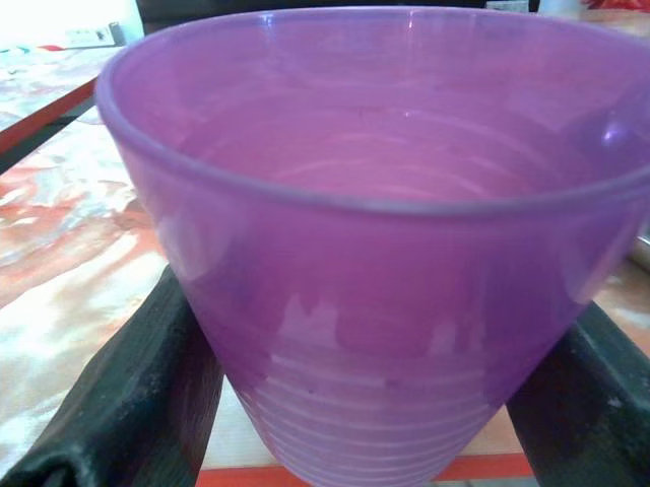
The distance between the camera and the cup at (387, 254) comes out to 1.7 inches.
From where the picture was taken, the spot at pixel (174, 301) is about 2.6 inches away.
The depth of the spot at pixel (11, 241) is 9.2 inches.
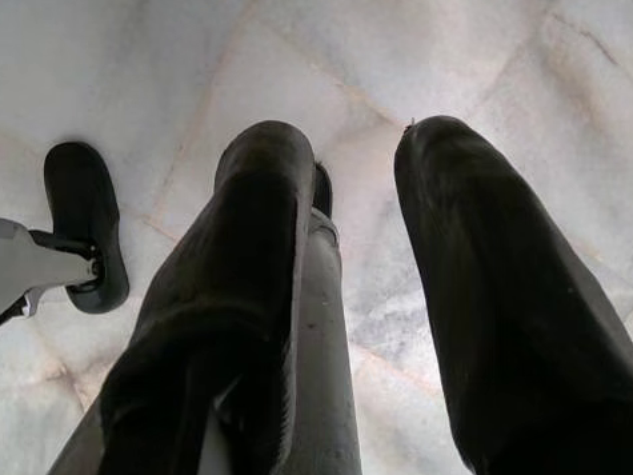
The distance between the camera and the spot at pixel (236, 123) comes out to 24.2 inches.
From where the picture was taken, the pale floor at (585, 95) is about 23.9 inches away.
The depth of the spot at pixel (625, 430) is 3.1 inches.
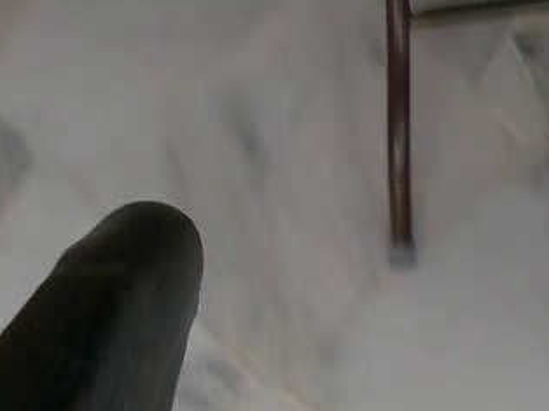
The distance between the camera and the worktop legs at (394, 49) comes out to 24.3 inches.
From where the picture was taken, the marble floor at (256, 49) is about 32.1 inches away.
The depth of the spot at pixel (308, 146) is 29.6 inches.
